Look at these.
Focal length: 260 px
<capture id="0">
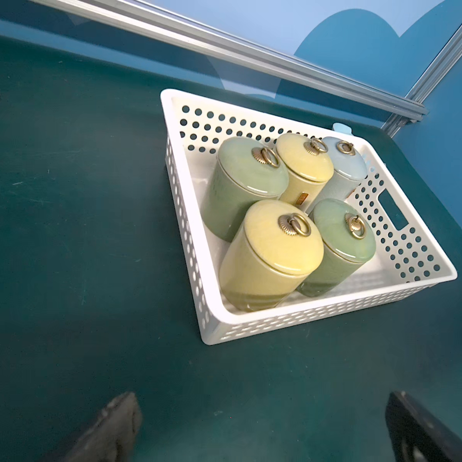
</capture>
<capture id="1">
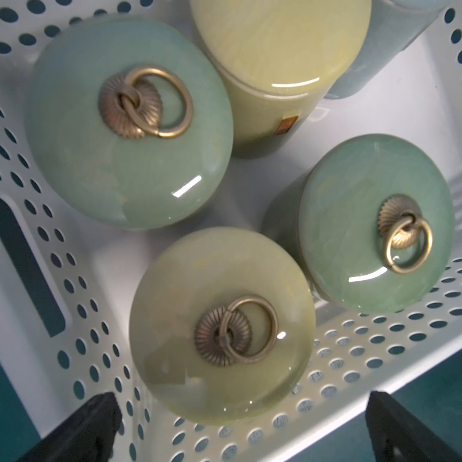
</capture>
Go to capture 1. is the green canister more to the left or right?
right

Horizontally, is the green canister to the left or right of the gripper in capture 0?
right

